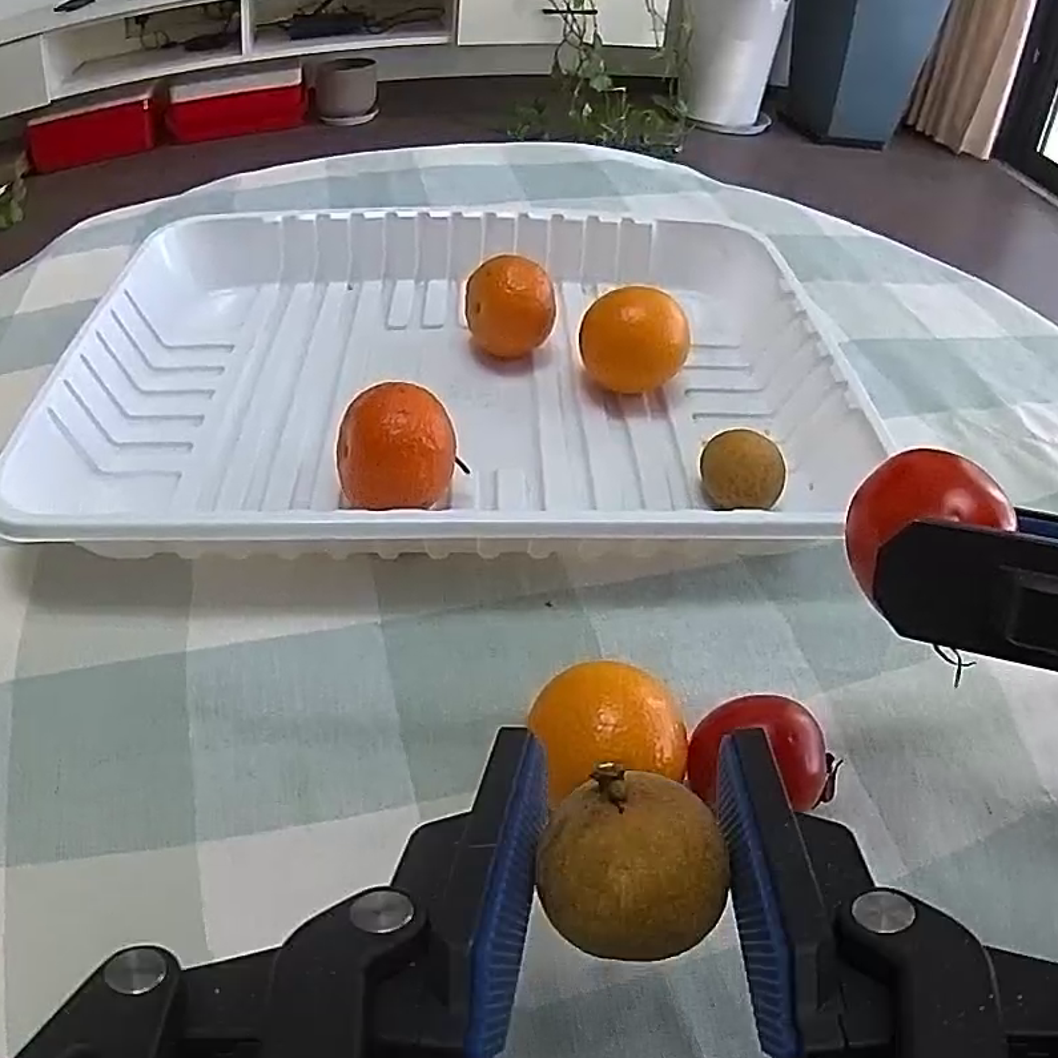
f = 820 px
Dragging both straight at the camera, does the small brown round fruit at x=628, y=856 reach it after the orange at x=636, y=333?
no

If fog creeps into the image from the bottom edge, which of the orange at x=636, y=333 or the small brown round fruit at x=628, y=856 is swallowed first?
the small brown round fruit

Suppose a depth-based mist overlay is applied to the picture. Which of the orange at x=636, y=333 or the small brown round fruit at x=628, y=856 would be hidden less by the mist?
the small brown round fruit

